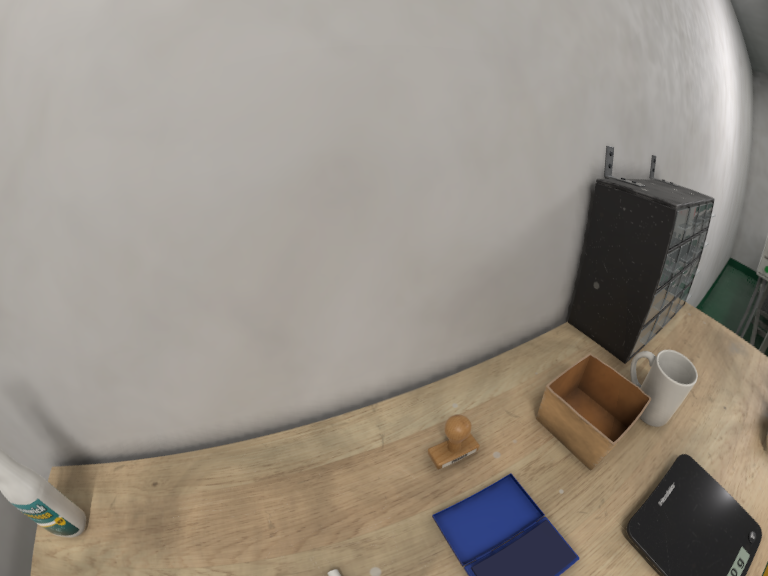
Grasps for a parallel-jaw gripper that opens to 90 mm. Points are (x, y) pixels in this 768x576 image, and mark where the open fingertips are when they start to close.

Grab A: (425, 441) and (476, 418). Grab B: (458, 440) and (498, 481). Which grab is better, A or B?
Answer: A

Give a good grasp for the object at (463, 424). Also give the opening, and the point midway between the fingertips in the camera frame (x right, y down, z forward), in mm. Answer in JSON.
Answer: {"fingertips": [[448, 413], [466, 461]], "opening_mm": 73, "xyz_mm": [86, 174, 330]}

